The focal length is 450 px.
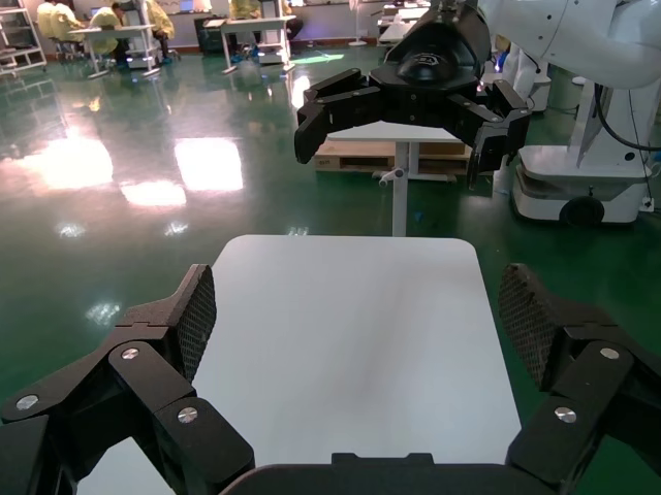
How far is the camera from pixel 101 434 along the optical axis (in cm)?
9.9

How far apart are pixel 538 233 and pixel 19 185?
8.711ft

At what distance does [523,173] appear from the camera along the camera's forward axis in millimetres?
1858

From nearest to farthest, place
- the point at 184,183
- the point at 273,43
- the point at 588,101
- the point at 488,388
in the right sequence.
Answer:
the point at 488,388, the point at 588,101, the point at 184,183, the point at 273,43

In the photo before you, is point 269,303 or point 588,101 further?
point 588,101

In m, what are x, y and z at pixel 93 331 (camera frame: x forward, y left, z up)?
(1.515, 0.813, -0.289)

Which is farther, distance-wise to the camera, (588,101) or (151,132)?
(151,132)

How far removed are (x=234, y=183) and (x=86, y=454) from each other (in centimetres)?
239.9

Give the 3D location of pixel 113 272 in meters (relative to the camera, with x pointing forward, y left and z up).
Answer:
(1.779, 0.872, -0.102)

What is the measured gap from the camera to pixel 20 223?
209.6 centimetres

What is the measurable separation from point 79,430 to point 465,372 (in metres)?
0.628

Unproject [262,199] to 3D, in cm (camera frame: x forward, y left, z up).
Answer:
(225.5, 34.0, 24.0)

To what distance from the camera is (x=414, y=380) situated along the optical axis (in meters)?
0.640

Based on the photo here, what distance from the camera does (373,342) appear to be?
69.6cm

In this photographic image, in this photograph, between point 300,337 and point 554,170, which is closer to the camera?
point 300,337

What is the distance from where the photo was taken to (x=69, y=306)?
1.610 meters

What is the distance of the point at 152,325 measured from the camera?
0.119 m

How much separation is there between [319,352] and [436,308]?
22.1cm

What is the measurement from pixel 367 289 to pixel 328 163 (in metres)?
1.645

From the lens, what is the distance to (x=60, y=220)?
211.6 centimetres

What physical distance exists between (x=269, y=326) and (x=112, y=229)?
161.3 centimetres

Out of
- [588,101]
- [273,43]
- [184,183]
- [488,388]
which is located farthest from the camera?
[273,43]

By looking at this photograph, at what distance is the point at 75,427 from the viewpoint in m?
0.094
